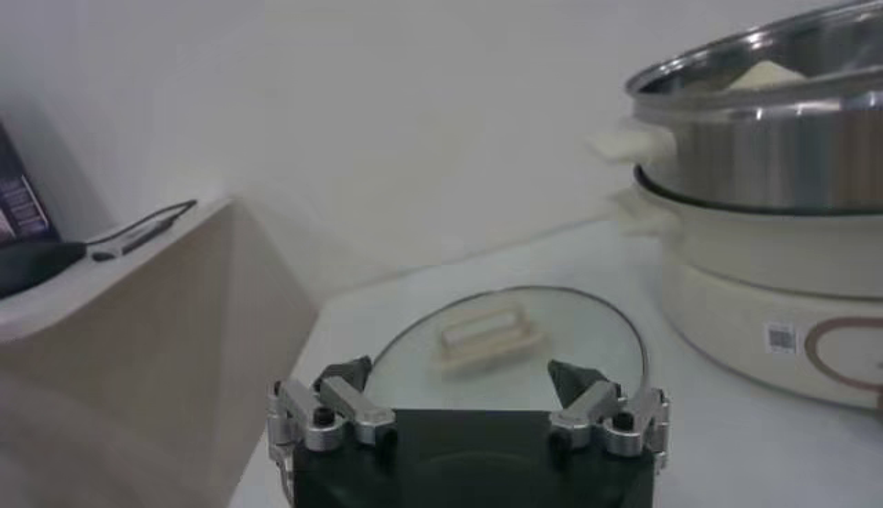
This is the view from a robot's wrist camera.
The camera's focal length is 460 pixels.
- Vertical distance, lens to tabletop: 298 mm
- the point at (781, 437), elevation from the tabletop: 0 mm
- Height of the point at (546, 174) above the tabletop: 88 mm
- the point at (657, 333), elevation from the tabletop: 0 mm
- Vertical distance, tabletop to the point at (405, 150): 180 mm
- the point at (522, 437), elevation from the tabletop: 195 mm
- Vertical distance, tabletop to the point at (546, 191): 63 mm
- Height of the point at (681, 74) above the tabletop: 205 mm
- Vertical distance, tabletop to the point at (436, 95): 237 mm
